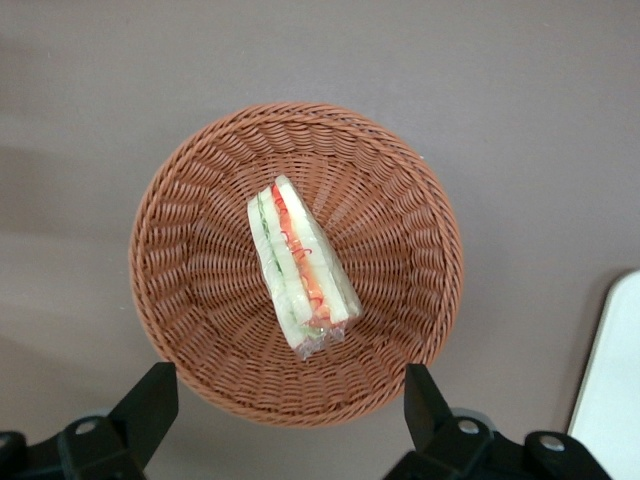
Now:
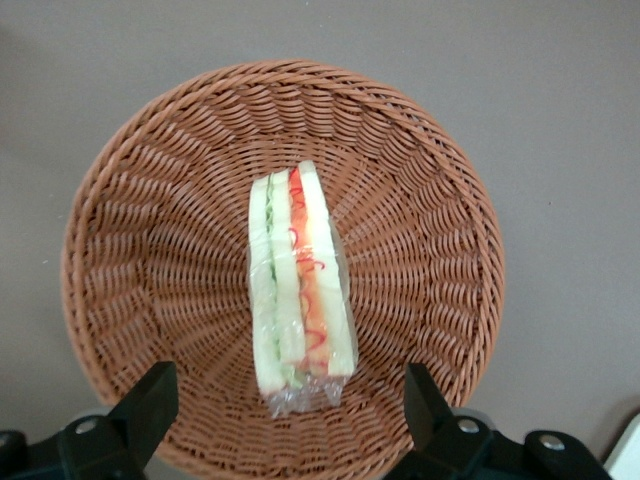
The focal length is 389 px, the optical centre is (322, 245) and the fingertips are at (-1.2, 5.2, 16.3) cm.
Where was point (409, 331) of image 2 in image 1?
[402, 276]
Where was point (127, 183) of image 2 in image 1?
[167, 211]
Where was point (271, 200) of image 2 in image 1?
[263, 214]
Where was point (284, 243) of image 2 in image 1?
[280, 243]
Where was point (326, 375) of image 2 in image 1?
[330, 324]
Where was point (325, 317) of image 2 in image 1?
[319, 286]
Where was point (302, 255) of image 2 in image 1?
[294, 248]
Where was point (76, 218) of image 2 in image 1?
[136, 242]
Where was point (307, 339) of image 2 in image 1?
[311, 304]
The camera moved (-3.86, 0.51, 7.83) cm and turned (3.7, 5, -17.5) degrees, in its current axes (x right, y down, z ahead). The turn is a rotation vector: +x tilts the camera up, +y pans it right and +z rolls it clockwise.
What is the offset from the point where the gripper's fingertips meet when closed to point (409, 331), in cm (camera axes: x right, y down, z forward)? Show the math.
In image 1: (402, 276)
Lens distortion: small
Without the rotation = (402, 276) rotated by (-3.7, -5, 17.5) degrees = (352, 318)
Disparity in x = 352 − 409 = -57 px
Pixels from centre = 352 − 322 = 30 px
Depth = (focal length × move right − pixels from centre × move ahead) / disparity = (389 × (-3.86) − 30 × 7.83) / (-57) = (-1501.54 − 234.9) / (-57) = -1736.44 / (-57) = 30.5 cm
Right of the camera = (x − centre x) × depth / focal length = (409 − 322) × 30.5 / 389 = 6.8 cm
Down from the camera = (y − centre y) × depth / focal length = (331 − 245) × 30.5 / 389 = 6.7 cm
From the fingertips = (right, down, depth) − fingertips = (6.8, 6.7, 30.5) − (-1.2, 5.2, 16.3) = (8.0, 1.5, 14.2) cm
If I closed now, would that point be between the fingertips? no
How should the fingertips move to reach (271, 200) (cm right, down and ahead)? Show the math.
In image 1: (263, 214)
Lens distortion: small
Without the rotation = (263, 214) rotated by (-3.7, -5, 17.5) degrees = (237, 217)
Disparity in x = 237 − 271 = -34 px
Pixels from centre = 237 − 322 = -85 px
Depth = (focal length × move right − pixels from centre × move ahead) / disparity = (389 × (-3.86) − (-85) × 7.83) / (-34) = (-1501.54 − (-665.55)) / (-34) = -835.99 / (-34) = 24.6 cm
Right of the camera = (x − centre x) × depth / focal length = (271 − 322) × 24.6 / 389 = -3.2 cm
Down from the camera = (y − centre y) × depth / focal length = (200 − 245) × 24.6 / 389 = -2.8 cm
From the fingertips = (right, down, depth) − fingertips = (-3.2, -2.8, 24.6) − (-1.2, 5.2, 16.3) = (-2.0, -8.0, 8.3) cm
If I closed now, would that point be between the fingertips? no
